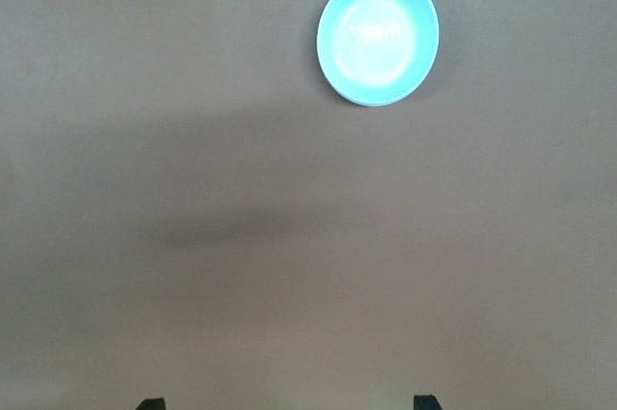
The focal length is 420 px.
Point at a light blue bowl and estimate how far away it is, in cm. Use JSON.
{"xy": [376, 43], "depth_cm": 44.2}
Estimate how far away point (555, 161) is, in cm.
49.2
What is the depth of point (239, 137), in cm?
49.0
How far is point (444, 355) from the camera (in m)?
0.617
